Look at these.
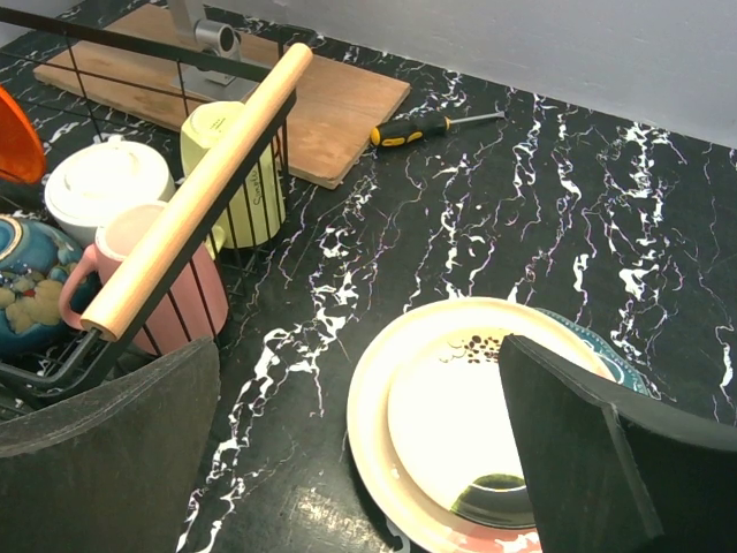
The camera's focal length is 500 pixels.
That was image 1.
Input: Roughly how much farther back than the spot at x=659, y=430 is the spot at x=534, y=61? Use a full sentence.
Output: Measured from the camera, the spot at x=534, y=61 sits behind the spot at x=659, y=430 by 60.3 cm.
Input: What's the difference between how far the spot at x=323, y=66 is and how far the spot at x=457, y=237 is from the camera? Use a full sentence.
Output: How much farther the spot at x=323, y=66 is than the spot at x=457, y=237 from the camera: 16.1 cm.
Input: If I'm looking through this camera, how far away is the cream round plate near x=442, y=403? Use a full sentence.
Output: The image puts the cream round plate near x=442, y=403 at a depth of 37.5 cm.
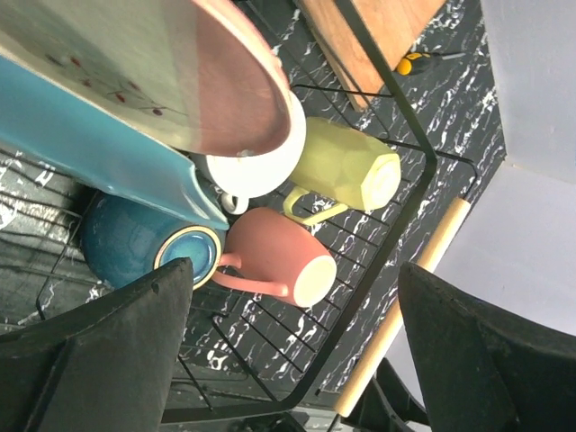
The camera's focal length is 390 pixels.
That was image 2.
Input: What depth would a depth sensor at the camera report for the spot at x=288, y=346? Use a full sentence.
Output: The spot at x=288, y=346 appears at a camera distance of 63.3 cm.
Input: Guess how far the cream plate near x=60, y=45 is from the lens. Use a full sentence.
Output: The camera sees the cream plate near x=60, y=45 at a depth of 22.7 cm.
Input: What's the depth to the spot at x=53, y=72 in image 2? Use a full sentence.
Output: From the lens, the spot at x=53, y=72 in image 2 is about 26.5 cm away.
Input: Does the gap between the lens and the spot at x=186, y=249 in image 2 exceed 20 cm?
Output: yes
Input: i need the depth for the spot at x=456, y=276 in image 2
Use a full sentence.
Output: From where the picture was taken, the spot at x=456, y=276 in image 2 is about 92.3 cm away.
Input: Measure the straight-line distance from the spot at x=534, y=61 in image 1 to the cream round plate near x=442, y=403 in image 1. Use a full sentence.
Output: The distance separating the spot at x=534, y=61 in image 1 and the cream round plate near x=442, y=403 in image 1 is roughly 52.0 cm.
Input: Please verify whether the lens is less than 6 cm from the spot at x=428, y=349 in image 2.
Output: no
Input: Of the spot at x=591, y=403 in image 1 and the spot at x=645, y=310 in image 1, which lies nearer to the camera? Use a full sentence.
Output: Between the spot at x=645, y=310 in image 1 and the spot at x=591, y=403 in image 1, the nearer to the camera turns out to be the spot at x=591, y=403 in image 1.
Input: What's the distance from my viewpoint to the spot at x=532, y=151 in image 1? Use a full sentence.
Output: Measured from the camera, the spot at x=532, y=151 in image 1 is 62.2 cm away.
